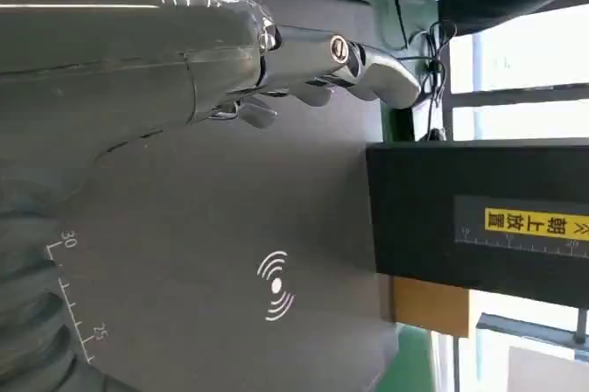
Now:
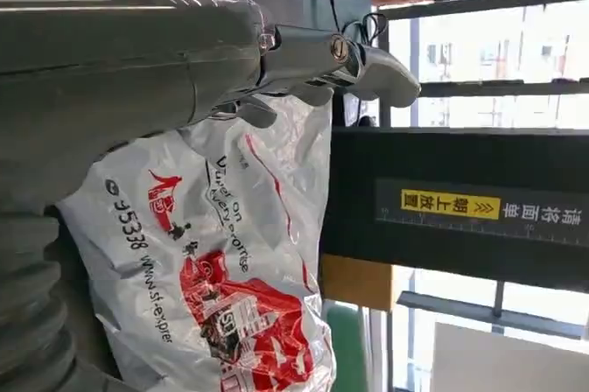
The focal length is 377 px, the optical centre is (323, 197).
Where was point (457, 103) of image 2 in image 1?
[525, 111]
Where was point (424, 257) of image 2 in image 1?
[513, 283]
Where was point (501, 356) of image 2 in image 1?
[586, 387]
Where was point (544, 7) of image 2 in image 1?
out of view
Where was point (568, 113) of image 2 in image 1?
out of view
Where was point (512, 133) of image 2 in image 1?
out of view
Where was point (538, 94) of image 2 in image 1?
out of view
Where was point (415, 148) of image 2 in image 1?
[500, 162]
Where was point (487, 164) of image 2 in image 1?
out of view
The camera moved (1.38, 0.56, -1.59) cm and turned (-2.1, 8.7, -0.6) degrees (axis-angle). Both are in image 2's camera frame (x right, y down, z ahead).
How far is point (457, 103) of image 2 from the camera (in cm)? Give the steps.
Match in image 1: (525, 111)
Lens distortion: small
With the camera's turn undone = (525, 111) rotated by (2.1, -8.7, 0.6) degrees = (459, 104)
Disparity in x = 459 - 457 = 2 px, too small to triangulate
Depth by eye ≈ 229.9 cm
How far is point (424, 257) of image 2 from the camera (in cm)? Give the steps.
Match in image 1: (513, 283)
Lens distortion: small
With the camera's turn undone = (513, 283) rotated by (2.1, -8.7, 0.6) degrees = (444, 265)
Disparity in x = 444 - 424 = 20 px
Pixels from centre = 444 - 323 = 121 px
Depth = (focal length * move right - pixels from centre * move ahead) / disparity = (377 * 1.38 - 121 * (-1.59)) / 20 = (520.26 - (-192.39)) / 20 = 712.65 / 20 = 35.6 cm
